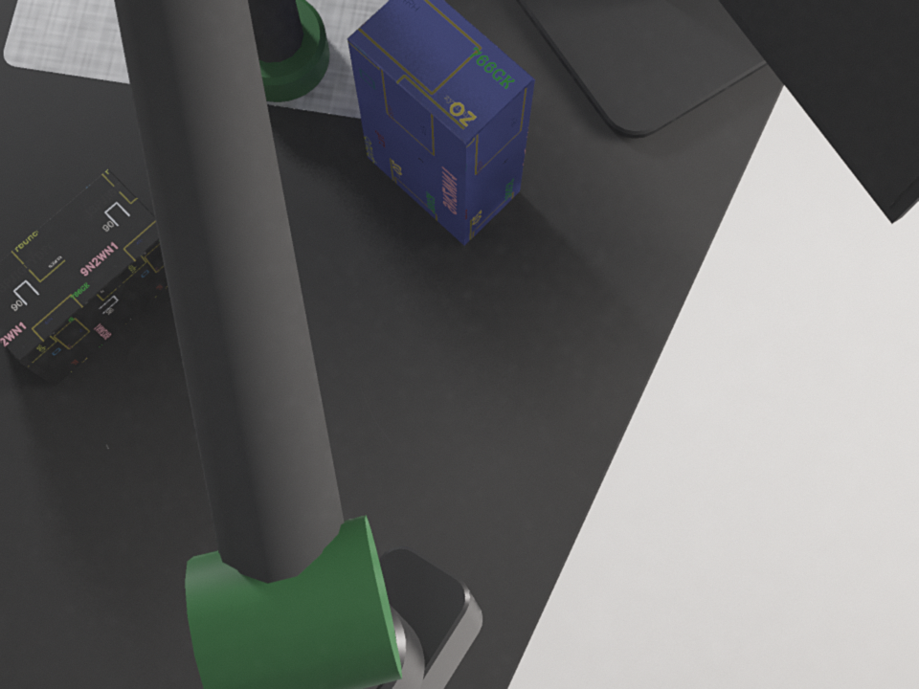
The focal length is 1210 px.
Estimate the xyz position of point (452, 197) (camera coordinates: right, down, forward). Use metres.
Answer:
(-0.005, -0.097, 0.796)

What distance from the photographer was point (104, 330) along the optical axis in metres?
0.831

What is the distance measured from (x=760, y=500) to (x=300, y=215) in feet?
3.470

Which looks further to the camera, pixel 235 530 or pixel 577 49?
pixel 577 49

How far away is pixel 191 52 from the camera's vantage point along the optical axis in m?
0.389

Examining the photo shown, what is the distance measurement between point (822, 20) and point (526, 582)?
399 mm

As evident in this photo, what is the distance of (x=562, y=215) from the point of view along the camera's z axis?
2.857 ft

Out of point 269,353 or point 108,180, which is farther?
point 108,180

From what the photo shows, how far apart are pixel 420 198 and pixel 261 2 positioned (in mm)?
171

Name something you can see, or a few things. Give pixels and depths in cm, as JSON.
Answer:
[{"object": "box", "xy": [441, 111], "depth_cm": 70.0}]

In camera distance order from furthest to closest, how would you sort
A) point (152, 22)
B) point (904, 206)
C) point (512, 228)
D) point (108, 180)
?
point (512, 228) → point (108, 180) → point (904, 206) → point (152, 22)

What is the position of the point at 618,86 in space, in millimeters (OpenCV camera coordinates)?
(117, -189, 886)

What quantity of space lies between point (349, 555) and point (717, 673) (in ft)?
4.513

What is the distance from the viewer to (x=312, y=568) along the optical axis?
0.397 metres

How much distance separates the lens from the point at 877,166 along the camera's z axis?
747 millimetres

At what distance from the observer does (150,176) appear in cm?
40.0

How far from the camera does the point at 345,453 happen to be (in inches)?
32.56

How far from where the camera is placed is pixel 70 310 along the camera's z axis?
0.777m
